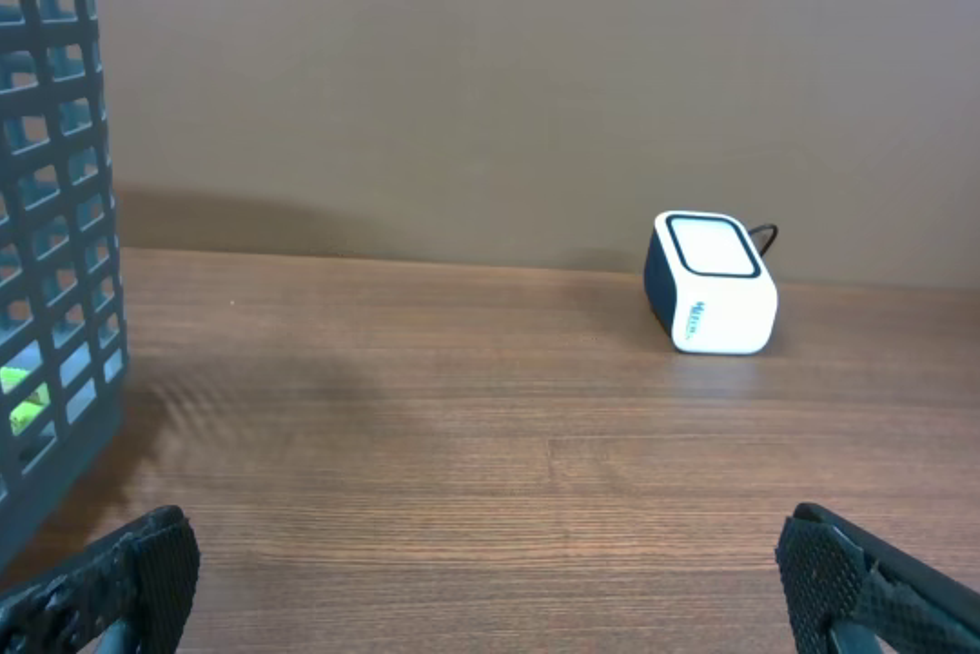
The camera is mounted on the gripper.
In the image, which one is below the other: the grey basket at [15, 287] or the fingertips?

The fingertips appear below the grey basket at [15, 287] in the image.

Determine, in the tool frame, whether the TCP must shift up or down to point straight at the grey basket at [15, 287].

In the end effector's frame, pointing straight at the grey basket at [15, 287] requires the gripper to move down.

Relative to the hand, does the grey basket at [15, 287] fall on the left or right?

In this image, the grey basket at [15, 287] sits on the gripper's left.

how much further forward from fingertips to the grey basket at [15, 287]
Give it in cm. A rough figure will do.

In the gripper's forward direction, the gap from the tips to the grey basket at [15, 287] measures 16 cm.

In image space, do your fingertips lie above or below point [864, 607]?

In the picture, the fingertips are above point [864, 607].

